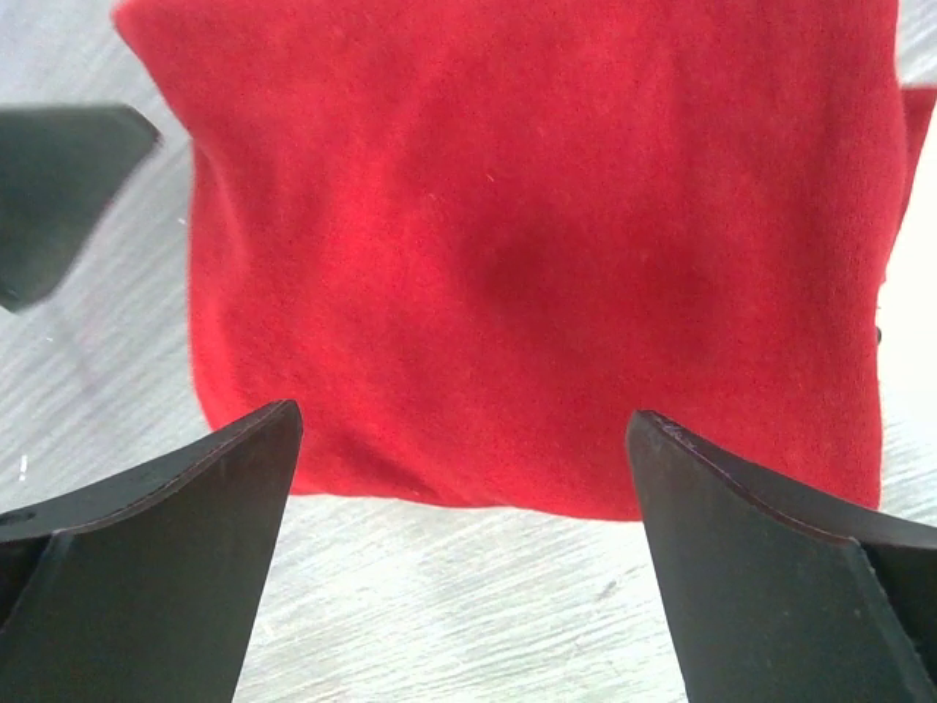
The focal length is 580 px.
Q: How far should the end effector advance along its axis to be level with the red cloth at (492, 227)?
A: ~2.6 in
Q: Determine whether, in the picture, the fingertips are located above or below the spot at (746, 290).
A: below
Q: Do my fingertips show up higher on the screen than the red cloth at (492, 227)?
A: no
